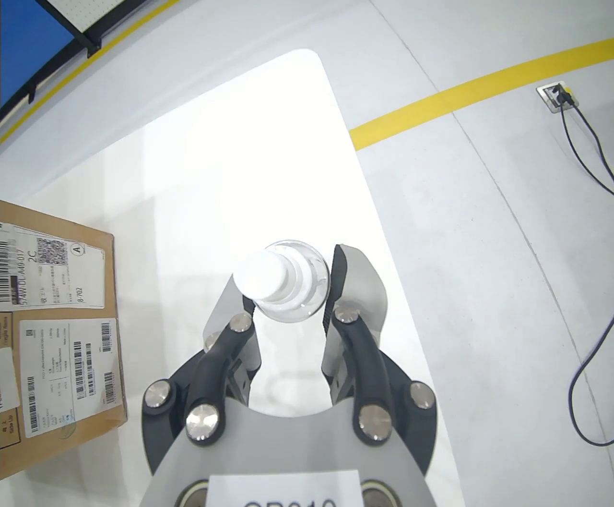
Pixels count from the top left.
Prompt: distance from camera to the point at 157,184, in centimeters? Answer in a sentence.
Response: It's about 29.8 cm away.

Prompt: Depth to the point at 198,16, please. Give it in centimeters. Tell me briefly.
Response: Somewhere near 131.0 cm.

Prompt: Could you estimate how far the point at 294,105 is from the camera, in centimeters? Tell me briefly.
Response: Depth: 26.6 cm.

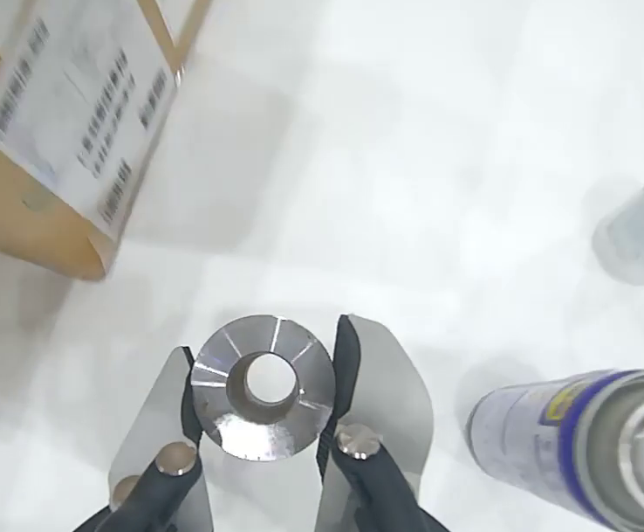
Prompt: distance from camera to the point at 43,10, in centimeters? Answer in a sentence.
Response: It's about 15.1 cm away.

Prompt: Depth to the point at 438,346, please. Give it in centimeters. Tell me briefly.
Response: Somewhere near 21.2 cm.

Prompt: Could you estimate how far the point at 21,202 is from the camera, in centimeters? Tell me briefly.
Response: Depth: 16.0 cm.

